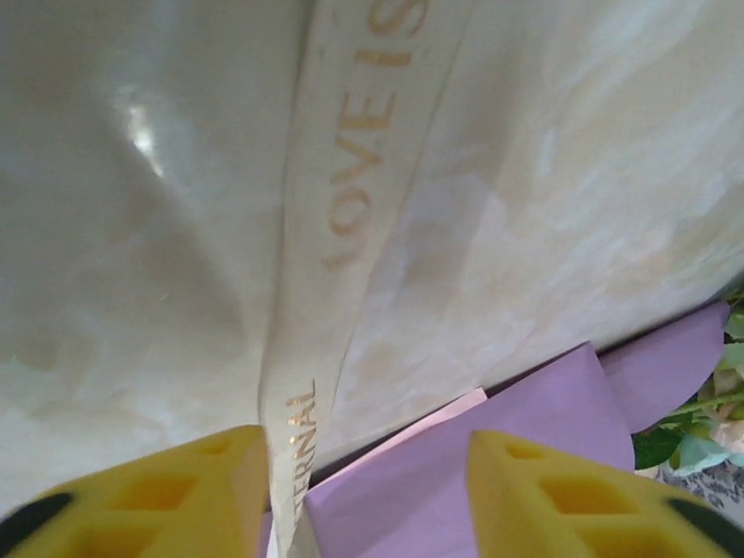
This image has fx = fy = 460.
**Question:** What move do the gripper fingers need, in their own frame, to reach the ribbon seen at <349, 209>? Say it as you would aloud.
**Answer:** Left: zero centimetres / up: five centimetres / forward: two centimetres

